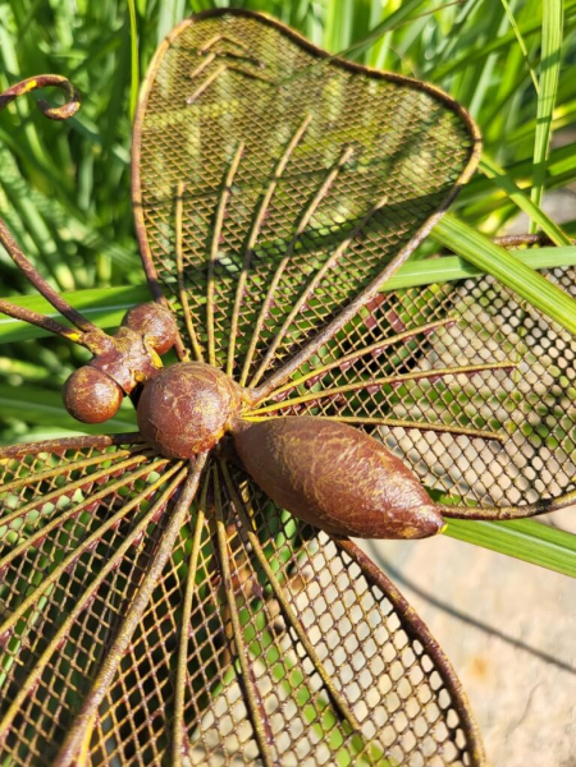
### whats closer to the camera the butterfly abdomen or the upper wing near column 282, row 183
The nearer one is the butterfly abdomen.

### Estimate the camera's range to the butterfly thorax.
Somewhere near 12.8 in.

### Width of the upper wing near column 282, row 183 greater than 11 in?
Nope

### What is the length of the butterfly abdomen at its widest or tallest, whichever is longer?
Estimated 2.9 in.

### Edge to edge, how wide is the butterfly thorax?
1.4 in

